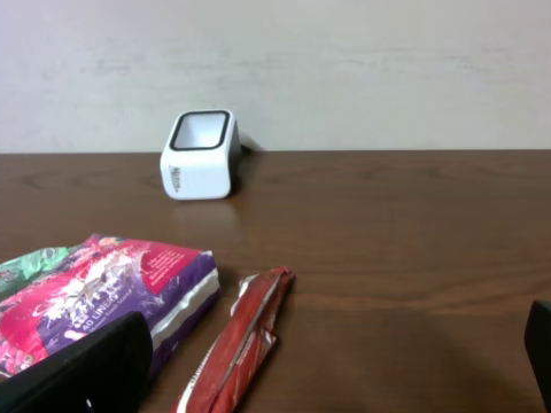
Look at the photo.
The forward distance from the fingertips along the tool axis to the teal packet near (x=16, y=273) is 18cm.
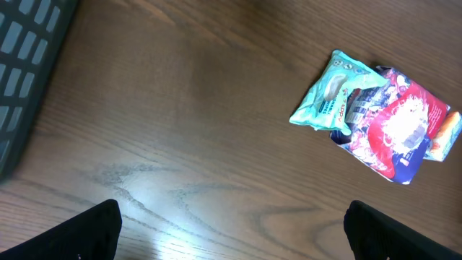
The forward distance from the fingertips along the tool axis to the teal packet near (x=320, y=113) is 22cm.
